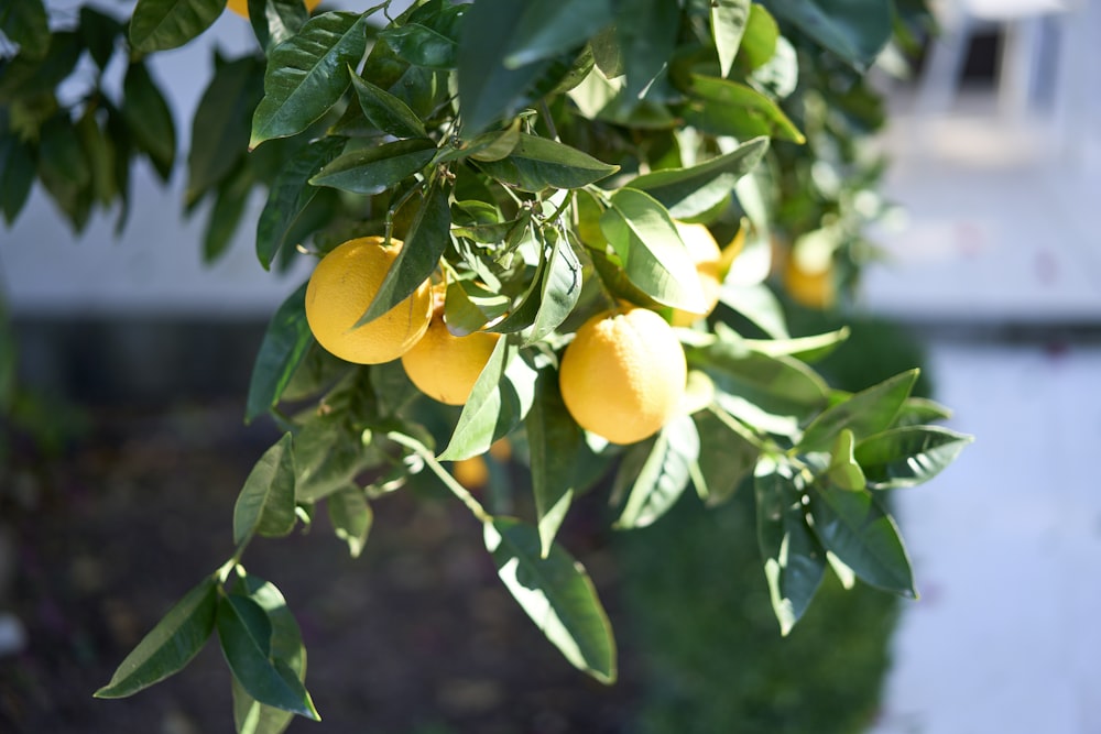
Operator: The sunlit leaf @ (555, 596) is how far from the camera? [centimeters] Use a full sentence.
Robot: The sunlit leaf @ (555, 596) lies at roughly 83.5 cm from the camera.
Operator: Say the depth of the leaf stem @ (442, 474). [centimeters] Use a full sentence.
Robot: The estimated depth of the leaf stem @ (442, 474) from the camera is 80.2 cm.
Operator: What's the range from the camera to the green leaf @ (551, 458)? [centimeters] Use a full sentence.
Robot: The distance from the camera to the green leaf @ (551, 458) is 78.0 cm.
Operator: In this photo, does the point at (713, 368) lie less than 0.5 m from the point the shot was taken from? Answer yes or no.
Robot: no
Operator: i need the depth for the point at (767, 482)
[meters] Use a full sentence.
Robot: The point at (767, 482) is at a depth of 0.821 m.
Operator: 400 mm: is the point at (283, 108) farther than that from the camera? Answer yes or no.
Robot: yes
